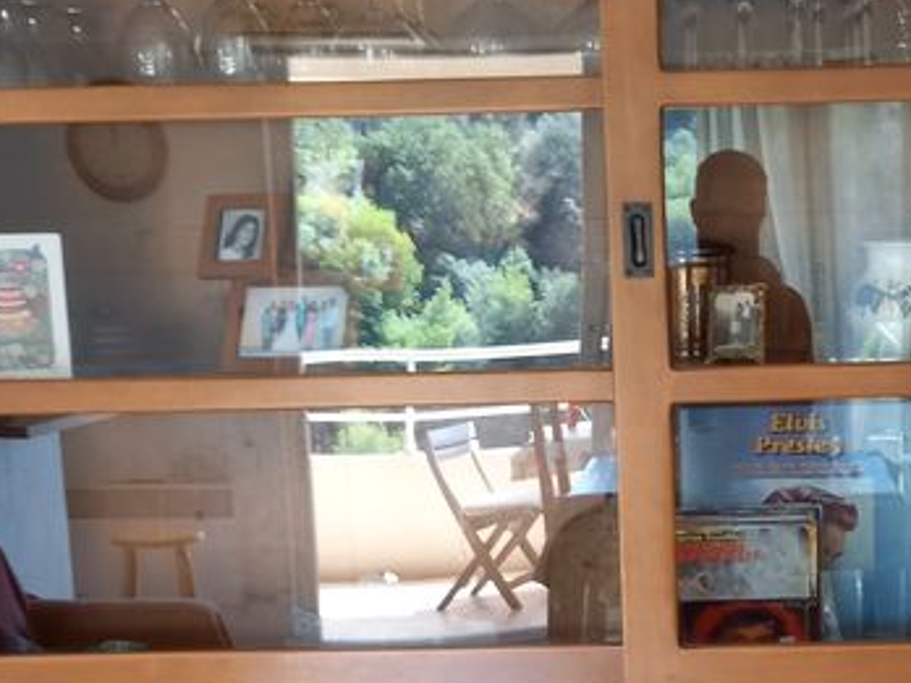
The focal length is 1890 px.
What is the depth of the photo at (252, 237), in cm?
231.7
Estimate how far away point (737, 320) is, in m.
2.234
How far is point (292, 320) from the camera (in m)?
2.350
